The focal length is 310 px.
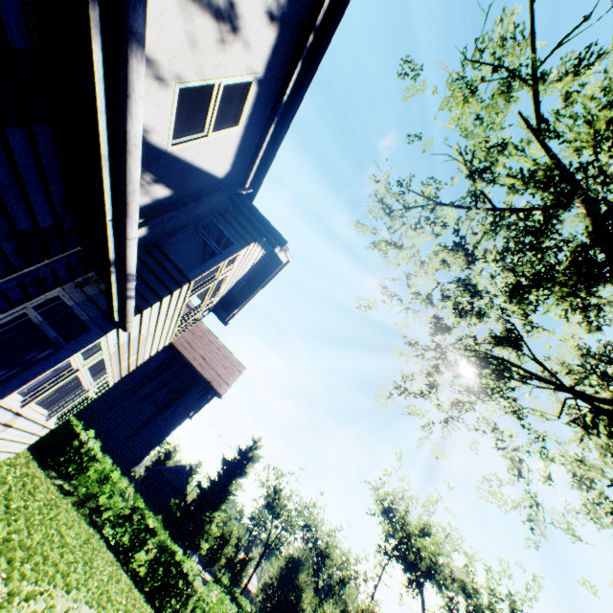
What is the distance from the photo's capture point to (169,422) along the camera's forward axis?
16578 mm

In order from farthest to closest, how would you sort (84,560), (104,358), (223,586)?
(223,586) → (84,560) → (104,358)

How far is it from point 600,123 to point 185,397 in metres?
19.9

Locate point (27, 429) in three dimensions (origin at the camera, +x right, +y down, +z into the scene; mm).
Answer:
(-5765, 2541, 6328)

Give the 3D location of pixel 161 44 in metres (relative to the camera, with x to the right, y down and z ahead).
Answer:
(-1.57, -2.83, 3.31)

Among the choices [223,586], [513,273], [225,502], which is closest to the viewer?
[513,273]

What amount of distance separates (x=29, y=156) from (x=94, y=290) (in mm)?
2889

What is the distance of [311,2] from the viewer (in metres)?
4.42

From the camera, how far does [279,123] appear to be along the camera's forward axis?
19.2ft

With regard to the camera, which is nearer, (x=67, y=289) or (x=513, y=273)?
(x=67, y=289)

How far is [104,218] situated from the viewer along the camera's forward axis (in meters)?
3.05

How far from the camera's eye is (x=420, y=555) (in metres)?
32.0

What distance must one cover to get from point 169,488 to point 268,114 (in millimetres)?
44653

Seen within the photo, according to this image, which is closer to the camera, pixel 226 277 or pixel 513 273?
pixel 226 277

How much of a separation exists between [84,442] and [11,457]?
198 inches

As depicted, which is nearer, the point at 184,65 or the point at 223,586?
the point at 184,65

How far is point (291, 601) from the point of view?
65.2 ft

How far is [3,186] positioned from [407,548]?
39.6 m

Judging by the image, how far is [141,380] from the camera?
16781 millimetres

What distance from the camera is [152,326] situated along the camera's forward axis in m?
7.05

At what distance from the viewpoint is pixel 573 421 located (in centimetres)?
1281

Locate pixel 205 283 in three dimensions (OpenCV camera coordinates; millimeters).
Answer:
(-2543, -567, 7715)

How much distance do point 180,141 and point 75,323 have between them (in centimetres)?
374
